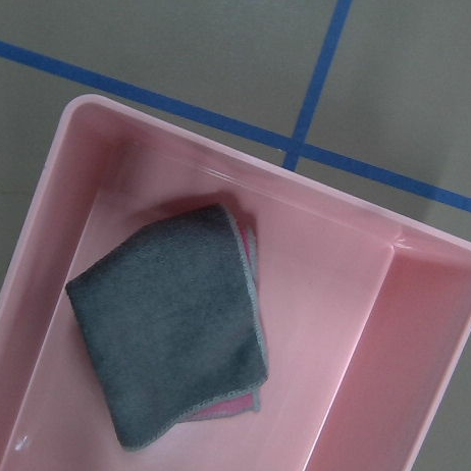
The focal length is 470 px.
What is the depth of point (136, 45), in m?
0.328
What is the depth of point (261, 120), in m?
0.340
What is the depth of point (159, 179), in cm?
33.9
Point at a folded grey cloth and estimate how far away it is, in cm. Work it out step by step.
Location: (170, 320)
Endpoints: (141, 229), (204, 409)
Span in the image = sqrt((204 - 141)**2 + (409 - 229)**2) = 191 px
Physical span ~ 14.2 cm
Distance from the camera = focal length * physical span / span in the image = 470 * 14.2 / 191 = 34.9 cm
